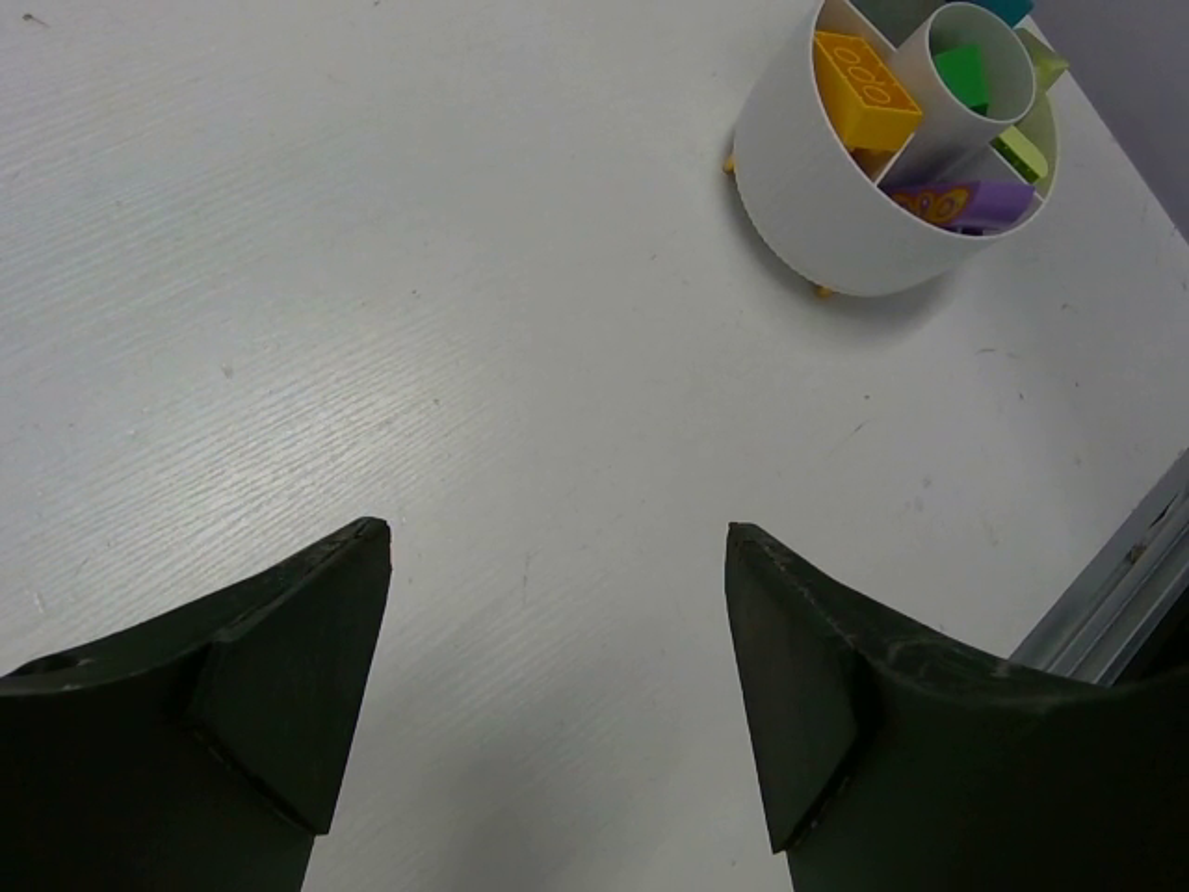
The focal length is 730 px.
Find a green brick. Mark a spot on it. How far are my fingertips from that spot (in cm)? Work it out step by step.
Where the fingertips would meet: pixel (554, 535), depth ≈ 14.9 cm
Green brick: pixel (959, 65), depth ≈ 33.8 cm
Ahead = object depth - fingertip depth = 33.8 - 14.9 = 18.9 cm
Right of the fingertips ≈ 18.3 cm
Down from the fingertips ≈ -19.8 cm
Straight-line distance = √(ahead² + right² + down²) = √(18.9² + 18.3² + (-19.8)²) = 32.9 cm
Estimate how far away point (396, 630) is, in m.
0.31
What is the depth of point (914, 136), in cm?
34.0
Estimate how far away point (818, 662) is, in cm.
8.9
